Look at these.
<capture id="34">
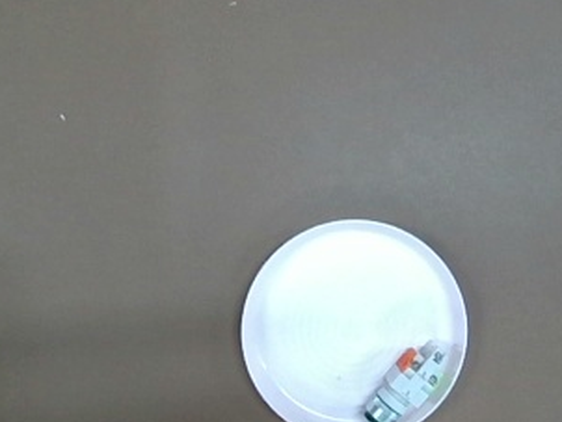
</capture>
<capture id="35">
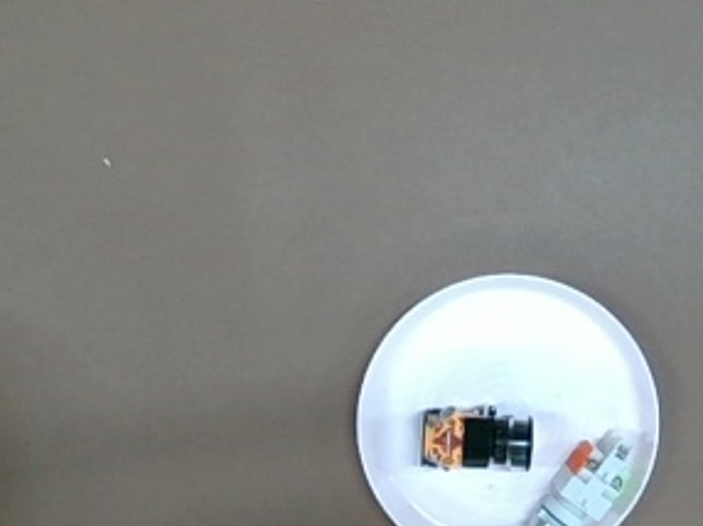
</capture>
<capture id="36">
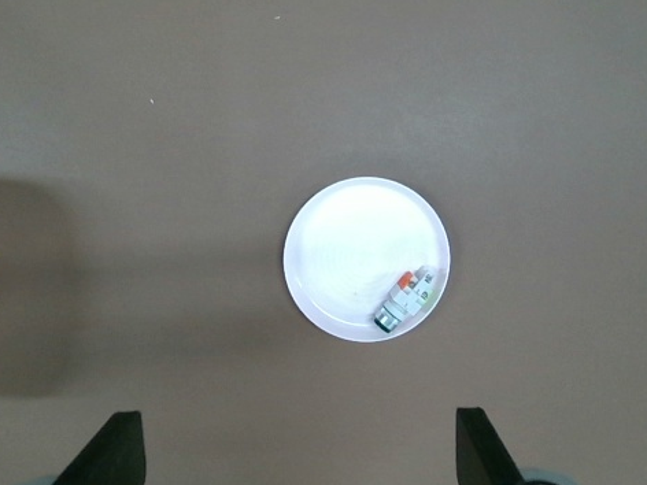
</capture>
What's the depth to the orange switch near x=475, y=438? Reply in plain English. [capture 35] It's roughly 0.560m from the lens.
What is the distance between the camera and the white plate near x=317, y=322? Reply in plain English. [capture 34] 0.596m from the camera.
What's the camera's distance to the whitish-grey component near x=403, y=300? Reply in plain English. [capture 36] The whitish-grey component near x=403, y=300 sits about 0.578m away.
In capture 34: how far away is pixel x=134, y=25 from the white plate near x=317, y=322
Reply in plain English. Somewhere around 0.285m.
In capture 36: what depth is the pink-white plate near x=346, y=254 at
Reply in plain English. 0.604m.
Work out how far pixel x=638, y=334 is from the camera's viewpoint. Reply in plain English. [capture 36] 0.609m.
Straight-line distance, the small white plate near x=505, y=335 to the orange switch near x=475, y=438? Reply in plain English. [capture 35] Around 0.068m, point to point.
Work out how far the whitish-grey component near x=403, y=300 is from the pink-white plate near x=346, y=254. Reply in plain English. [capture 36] 0.083m or so.
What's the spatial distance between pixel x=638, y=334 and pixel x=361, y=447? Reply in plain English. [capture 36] Approximately 0.349m.
